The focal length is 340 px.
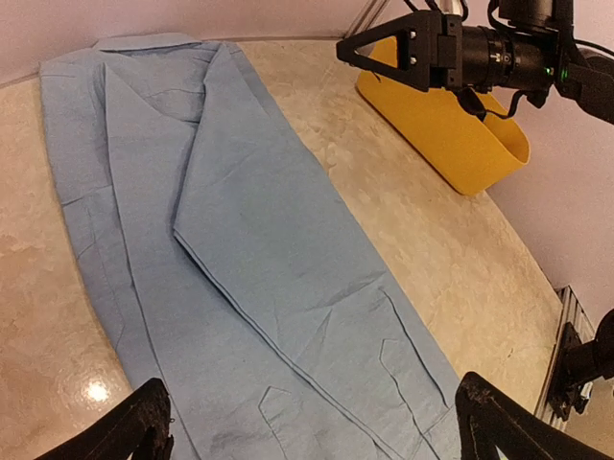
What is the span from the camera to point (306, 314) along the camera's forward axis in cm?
28.4

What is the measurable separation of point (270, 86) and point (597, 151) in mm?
583

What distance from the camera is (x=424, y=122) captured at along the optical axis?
0.473 m

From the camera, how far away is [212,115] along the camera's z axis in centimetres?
34.4

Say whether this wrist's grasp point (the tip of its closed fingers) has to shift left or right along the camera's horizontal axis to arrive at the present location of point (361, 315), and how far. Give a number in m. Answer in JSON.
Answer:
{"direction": "right", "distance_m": 0.048}

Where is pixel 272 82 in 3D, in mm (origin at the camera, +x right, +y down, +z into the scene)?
(-49, -206, 442)

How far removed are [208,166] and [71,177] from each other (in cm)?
13.2

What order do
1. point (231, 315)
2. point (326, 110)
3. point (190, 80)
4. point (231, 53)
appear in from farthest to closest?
point (326, 110) → point (231, 53) → point (190, 80) → point (231, 315)

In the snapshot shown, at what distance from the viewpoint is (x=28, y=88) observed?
262 millimetres

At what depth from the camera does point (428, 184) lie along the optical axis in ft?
1.580

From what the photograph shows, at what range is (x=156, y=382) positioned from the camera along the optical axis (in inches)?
3.52

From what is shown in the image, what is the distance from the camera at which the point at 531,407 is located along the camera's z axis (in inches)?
13.85

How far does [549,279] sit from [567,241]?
0.330ft

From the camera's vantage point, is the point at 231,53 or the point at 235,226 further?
the point at 231,53

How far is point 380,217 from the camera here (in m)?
0.394

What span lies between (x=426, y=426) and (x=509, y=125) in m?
0.549

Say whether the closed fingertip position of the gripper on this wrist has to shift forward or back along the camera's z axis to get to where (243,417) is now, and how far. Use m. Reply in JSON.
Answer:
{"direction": "forward", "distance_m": 0.125}

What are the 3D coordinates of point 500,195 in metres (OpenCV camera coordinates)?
(0.400, -0.072, 0.626)

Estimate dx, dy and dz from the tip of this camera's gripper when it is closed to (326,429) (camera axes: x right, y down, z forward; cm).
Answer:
(1.3, 10.5, 14.0)

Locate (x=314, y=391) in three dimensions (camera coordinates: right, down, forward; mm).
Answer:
(5, 128, 250)

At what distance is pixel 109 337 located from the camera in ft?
0.675

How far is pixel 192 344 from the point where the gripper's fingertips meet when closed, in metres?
0.167

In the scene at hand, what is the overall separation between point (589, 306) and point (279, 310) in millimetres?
706

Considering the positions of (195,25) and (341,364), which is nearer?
(341,364)

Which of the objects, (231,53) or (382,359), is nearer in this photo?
(382,359)

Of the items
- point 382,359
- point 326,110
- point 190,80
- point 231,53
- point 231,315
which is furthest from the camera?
point 326,110

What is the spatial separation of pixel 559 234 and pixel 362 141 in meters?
0.467
